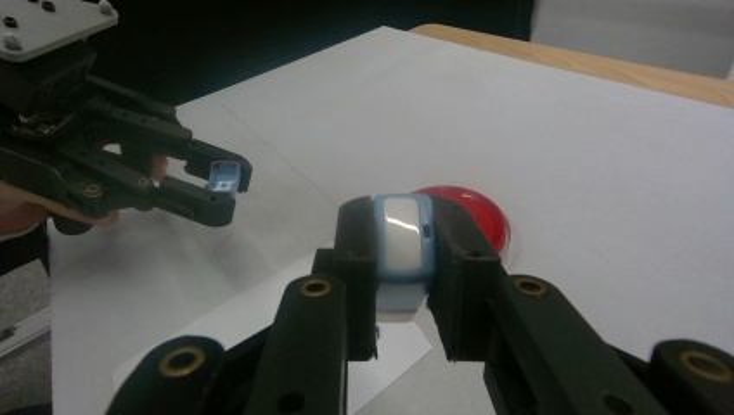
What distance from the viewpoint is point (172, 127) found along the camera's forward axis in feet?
0.749

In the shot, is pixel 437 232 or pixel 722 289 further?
pixel 722 289

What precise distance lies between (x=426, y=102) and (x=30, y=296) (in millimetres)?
1394

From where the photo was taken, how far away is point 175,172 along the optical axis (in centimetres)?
36.1

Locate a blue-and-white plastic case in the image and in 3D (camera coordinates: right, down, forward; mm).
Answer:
[402,237], at (9, 7, 89)

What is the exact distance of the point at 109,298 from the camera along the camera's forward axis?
25.0 cm

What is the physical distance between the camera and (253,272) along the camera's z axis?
9.82 inches

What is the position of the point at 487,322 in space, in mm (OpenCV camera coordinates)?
(24, 23, 75)

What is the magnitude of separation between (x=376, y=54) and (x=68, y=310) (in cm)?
43.5

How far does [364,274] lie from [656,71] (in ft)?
1.590

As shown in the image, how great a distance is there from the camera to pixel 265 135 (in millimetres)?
387

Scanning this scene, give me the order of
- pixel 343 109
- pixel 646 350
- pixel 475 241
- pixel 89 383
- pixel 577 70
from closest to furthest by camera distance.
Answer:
1. pixel 475 241
2. pixel 646 350
3. pixel 89 383
4. pixel 343 109
5. pixel 577 70

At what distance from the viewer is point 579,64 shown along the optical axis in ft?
1.450

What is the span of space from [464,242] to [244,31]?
706 mm

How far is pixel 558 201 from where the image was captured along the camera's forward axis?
0.255m

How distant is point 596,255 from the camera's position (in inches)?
8.59

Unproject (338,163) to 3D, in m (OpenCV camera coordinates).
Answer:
(-0.024, -0.038, 0.331)

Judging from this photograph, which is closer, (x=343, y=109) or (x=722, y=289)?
(x=722, y=289)
